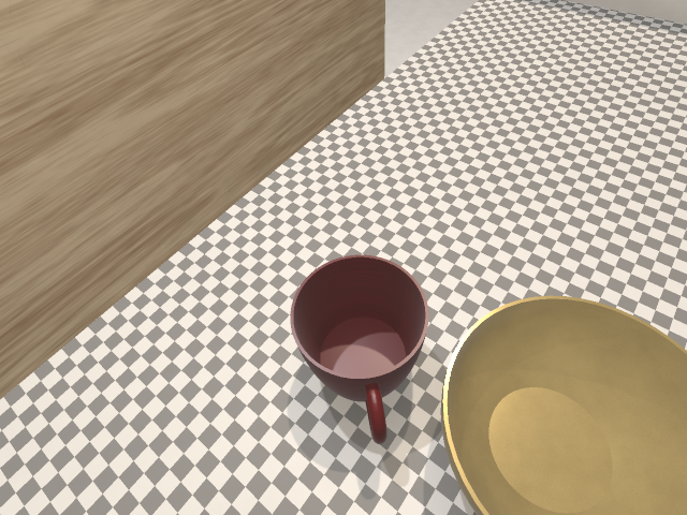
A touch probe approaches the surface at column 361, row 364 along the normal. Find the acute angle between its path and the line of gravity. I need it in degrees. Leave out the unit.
0
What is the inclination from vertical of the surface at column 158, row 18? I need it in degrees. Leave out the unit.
0
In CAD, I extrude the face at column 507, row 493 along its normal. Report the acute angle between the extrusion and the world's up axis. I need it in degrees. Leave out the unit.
35
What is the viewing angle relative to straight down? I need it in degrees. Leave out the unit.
36
